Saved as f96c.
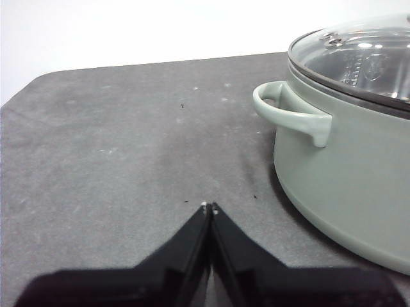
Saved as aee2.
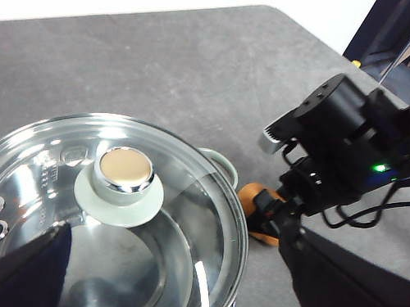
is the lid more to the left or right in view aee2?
left

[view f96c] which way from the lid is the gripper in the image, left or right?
left

